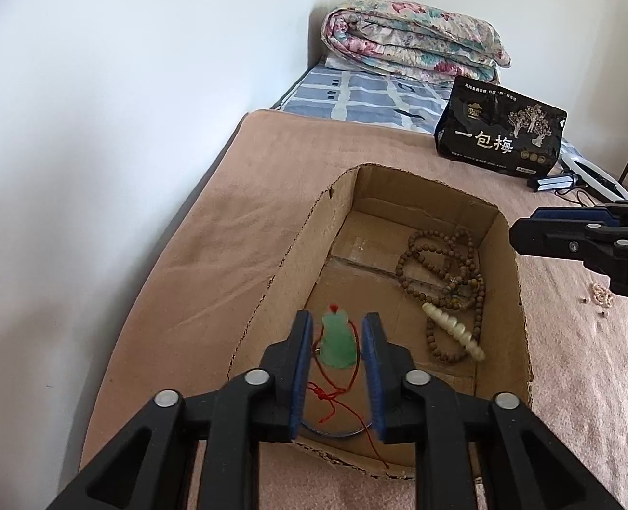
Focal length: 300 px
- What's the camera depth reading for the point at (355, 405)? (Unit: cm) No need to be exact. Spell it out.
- nineteen centimetres
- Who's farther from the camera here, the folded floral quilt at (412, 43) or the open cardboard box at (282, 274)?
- the folded floral quilt
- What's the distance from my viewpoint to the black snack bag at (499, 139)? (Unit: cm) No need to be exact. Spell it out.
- forty centimetres
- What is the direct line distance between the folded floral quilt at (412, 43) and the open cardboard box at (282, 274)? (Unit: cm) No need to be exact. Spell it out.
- one hundred seven centimetres
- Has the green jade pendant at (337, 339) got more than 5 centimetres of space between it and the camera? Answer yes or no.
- yes
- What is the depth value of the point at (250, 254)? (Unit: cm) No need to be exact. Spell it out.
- twenty-nine centimetres
